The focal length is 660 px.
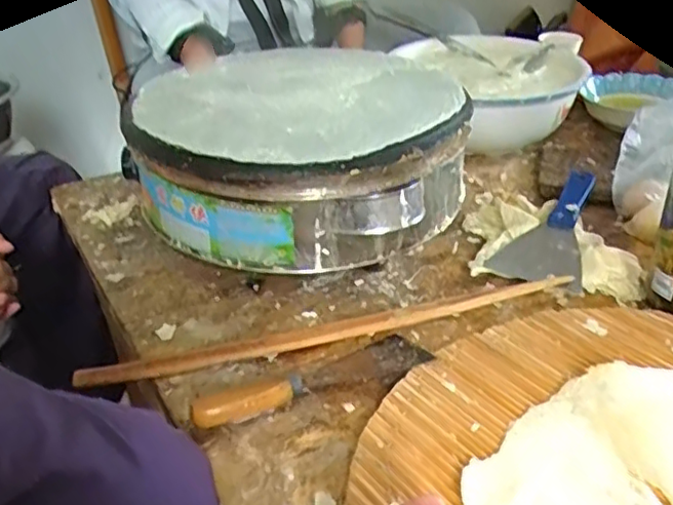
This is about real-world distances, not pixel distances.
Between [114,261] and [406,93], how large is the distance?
368mm

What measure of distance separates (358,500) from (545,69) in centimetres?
73.3

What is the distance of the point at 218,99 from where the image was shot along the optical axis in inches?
26.86

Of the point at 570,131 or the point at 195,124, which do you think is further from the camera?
the point at 570,131

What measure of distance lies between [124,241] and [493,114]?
492 millimetres

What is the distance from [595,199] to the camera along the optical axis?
0.80 m

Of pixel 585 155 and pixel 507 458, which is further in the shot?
pixel 585 155

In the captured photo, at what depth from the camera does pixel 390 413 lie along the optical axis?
0.50m

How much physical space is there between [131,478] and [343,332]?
247mm

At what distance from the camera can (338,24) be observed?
1261mm

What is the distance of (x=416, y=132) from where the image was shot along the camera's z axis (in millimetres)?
637

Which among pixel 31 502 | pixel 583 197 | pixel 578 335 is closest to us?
pixel 31 502

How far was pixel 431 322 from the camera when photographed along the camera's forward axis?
2.043 feet

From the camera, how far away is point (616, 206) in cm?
79.3

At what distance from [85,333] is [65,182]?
9.20 inches

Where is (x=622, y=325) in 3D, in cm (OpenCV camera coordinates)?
(25.5, 6.5, 58.8)

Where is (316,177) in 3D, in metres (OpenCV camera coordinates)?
(-0.018, -0.069, 0.606)

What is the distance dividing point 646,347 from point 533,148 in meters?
0.46

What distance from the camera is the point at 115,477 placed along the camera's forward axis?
415 mm

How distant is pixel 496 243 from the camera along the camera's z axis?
0.72m

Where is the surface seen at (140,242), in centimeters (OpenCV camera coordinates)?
(-22.3, -1.1, 75.1)

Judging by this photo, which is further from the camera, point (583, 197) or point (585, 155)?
point (585, 155)

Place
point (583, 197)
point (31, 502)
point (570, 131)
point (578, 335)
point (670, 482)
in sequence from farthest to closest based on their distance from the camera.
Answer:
point (570, 131)
point (583, 197)
point (578, 335)
point (670, 482)
point (31, 502)
